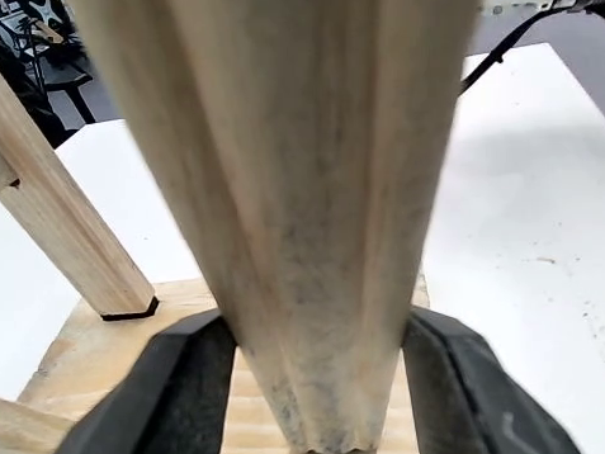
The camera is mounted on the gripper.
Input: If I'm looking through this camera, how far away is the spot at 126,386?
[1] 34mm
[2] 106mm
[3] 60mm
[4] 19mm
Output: 3
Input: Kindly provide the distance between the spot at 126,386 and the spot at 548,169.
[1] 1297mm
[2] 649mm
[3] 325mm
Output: 3
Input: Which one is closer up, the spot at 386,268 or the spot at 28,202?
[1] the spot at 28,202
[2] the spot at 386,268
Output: 2
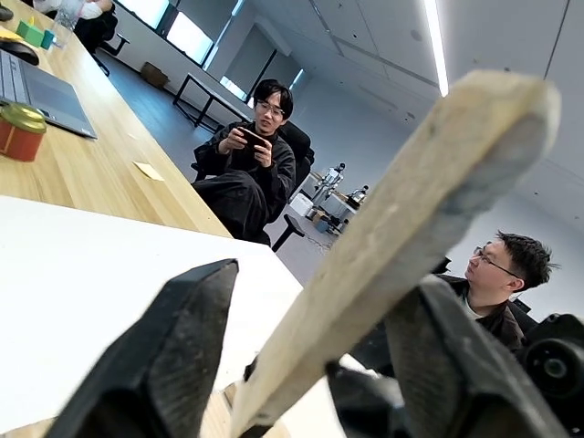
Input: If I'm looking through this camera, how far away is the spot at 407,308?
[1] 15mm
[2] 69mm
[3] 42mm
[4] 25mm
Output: 2
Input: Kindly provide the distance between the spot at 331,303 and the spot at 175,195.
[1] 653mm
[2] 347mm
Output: 1
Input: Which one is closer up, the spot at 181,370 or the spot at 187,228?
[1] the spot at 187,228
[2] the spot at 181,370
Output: 2
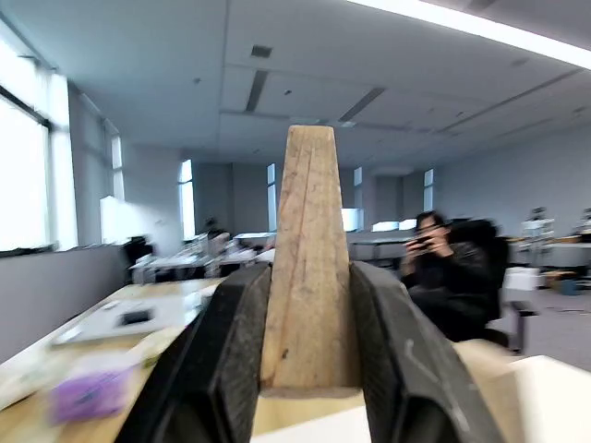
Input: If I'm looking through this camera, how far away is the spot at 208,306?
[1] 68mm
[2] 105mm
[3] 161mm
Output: 1
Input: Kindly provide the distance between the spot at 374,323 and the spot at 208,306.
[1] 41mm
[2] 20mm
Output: 1
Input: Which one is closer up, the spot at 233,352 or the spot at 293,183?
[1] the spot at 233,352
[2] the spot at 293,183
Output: 1
